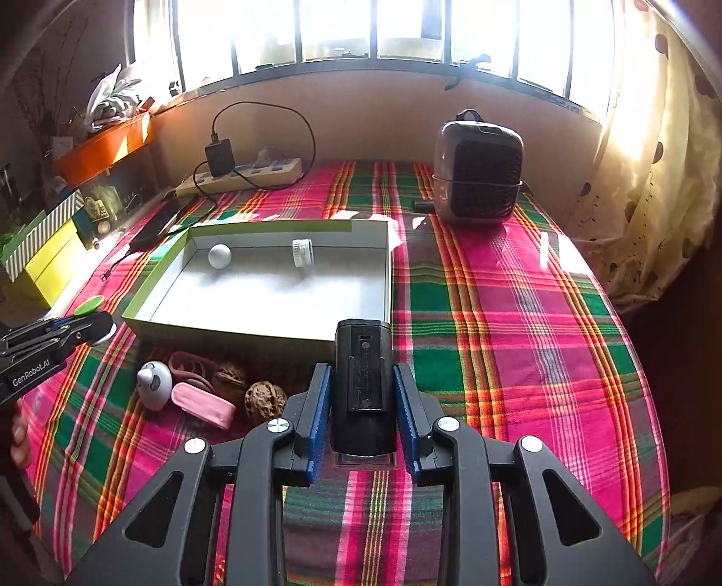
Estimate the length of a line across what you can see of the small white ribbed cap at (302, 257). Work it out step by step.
Actual size ≈ 3.0 cm
Edges: (301, 238), (304, 269)
Size in pixels = sqrt((304 - 301)^2 + (269 - 238)^2) = 31 px
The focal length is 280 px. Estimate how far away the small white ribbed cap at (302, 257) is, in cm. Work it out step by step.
Depth = focal length * actual size / size in pixels = 280 * 3.0 / 31 = 27.1 cm
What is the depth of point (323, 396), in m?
0.097
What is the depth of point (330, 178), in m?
0.448
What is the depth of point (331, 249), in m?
0.292
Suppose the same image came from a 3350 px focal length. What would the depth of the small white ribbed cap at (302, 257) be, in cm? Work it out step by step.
Depth = focal length * actual size / size in pixels = 3350 * 3.0 / 31 = 324.2 cm
